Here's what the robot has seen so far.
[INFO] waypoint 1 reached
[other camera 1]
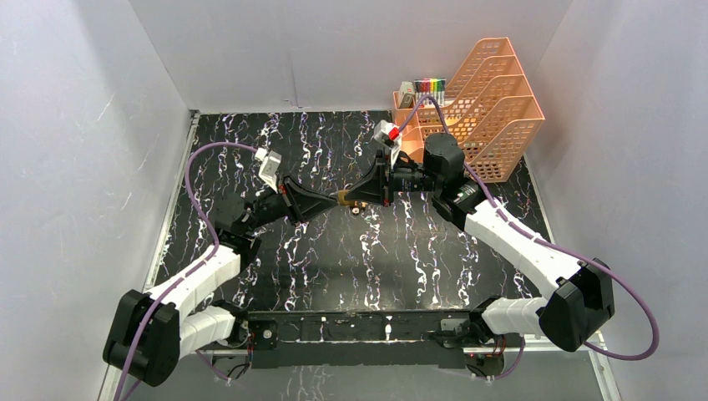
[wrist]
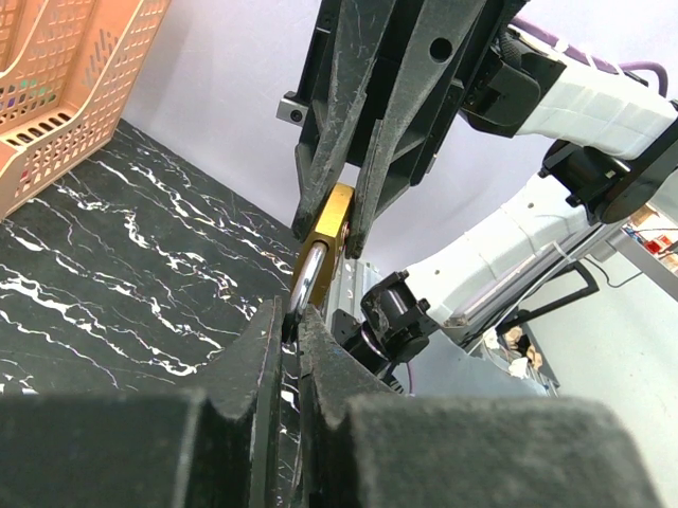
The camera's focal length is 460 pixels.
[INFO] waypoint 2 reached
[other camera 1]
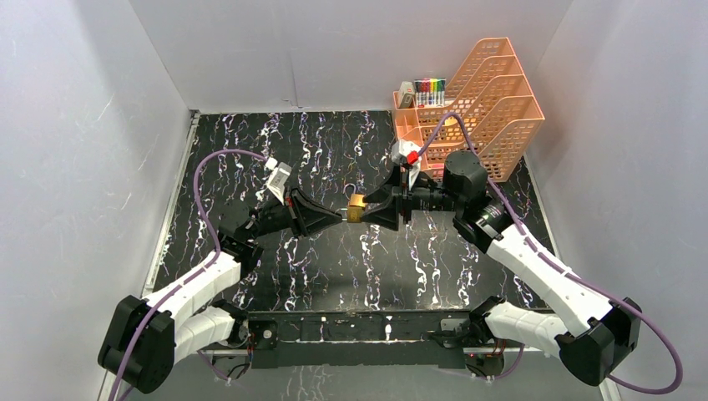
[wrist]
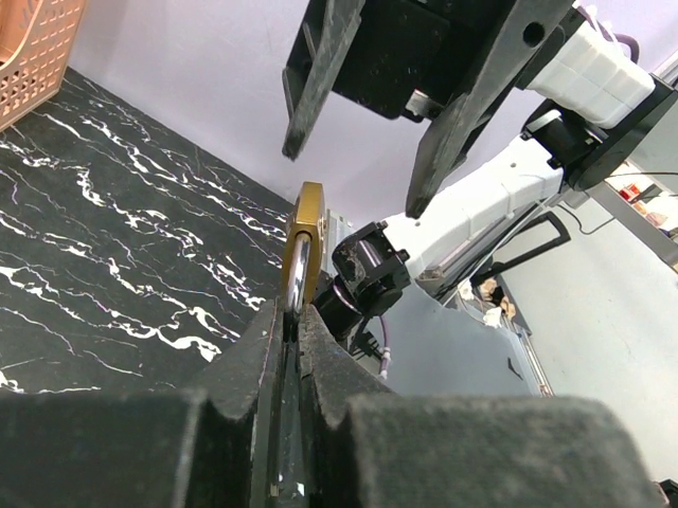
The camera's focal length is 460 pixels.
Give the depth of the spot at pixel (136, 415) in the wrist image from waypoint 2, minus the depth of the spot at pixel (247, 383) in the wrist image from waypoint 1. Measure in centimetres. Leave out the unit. -4.9
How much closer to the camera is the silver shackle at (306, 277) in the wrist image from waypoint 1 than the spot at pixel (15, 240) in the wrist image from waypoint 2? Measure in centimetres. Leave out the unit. 24.8
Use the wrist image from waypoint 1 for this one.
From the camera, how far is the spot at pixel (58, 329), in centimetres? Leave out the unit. 38.8
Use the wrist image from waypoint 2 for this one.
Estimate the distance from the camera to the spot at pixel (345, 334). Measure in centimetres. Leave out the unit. 57.6
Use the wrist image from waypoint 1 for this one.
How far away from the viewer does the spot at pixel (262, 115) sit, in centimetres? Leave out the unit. 73.4
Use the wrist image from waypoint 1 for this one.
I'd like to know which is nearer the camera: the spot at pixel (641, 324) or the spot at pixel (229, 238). spot at pixel (229, 238)
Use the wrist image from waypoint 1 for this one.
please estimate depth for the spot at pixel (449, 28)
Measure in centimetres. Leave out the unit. 16.7
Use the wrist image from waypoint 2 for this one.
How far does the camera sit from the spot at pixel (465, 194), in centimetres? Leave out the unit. 52.3
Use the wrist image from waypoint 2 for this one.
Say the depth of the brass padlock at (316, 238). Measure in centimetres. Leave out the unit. 14.9
